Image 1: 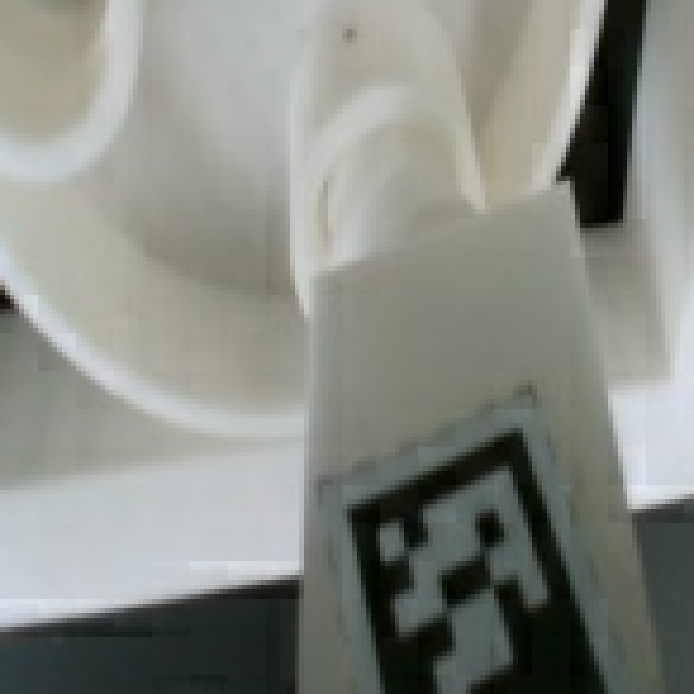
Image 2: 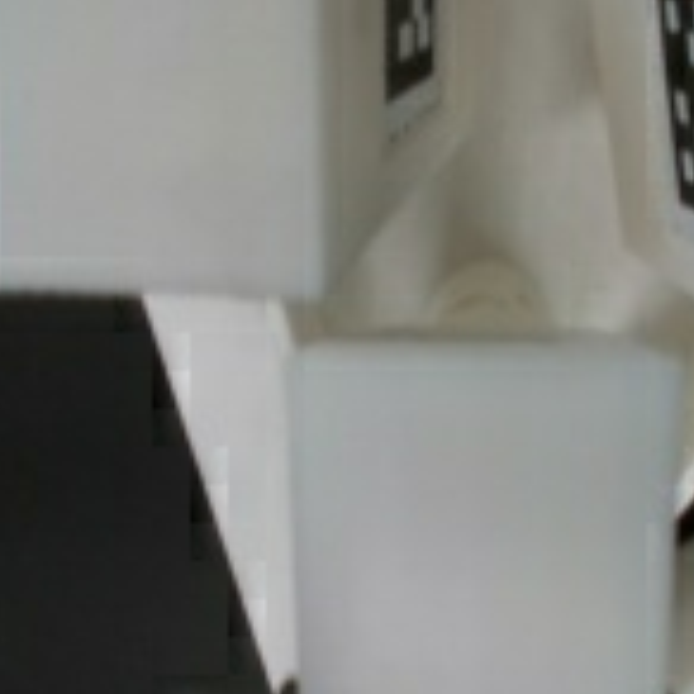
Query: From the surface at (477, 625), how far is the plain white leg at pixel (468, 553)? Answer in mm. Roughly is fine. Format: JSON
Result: {"answer_mm": 4}
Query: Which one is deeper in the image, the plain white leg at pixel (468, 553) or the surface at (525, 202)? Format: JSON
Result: {"answer": "surface at (525, 202)"}
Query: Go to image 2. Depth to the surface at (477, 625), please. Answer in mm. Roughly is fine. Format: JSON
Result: {"answer_mm": 73}
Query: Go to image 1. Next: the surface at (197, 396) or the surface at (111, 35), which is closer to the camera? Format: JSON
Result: {"answer": "surface at (111, 35)"}
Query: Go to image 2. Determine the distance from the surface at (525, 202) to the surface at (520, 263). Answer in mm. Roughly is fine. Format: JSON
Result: {"answer_mm": 8}
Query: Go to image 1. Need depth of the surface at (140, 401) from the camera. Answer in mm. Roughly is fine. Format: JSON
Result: {"answer_mm": 135}
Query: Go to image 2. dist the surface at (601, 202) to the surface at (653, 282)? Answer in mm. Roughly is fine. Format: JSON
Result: {"answer_mm": 16}
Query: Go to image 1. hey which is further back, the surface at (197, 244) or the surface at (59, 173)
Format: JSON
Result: {"answer": "surface at (197, 244)"}
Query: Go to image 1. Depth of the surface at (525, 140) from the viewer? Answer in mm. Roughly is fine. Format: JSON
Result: {"answer_mm": 134}
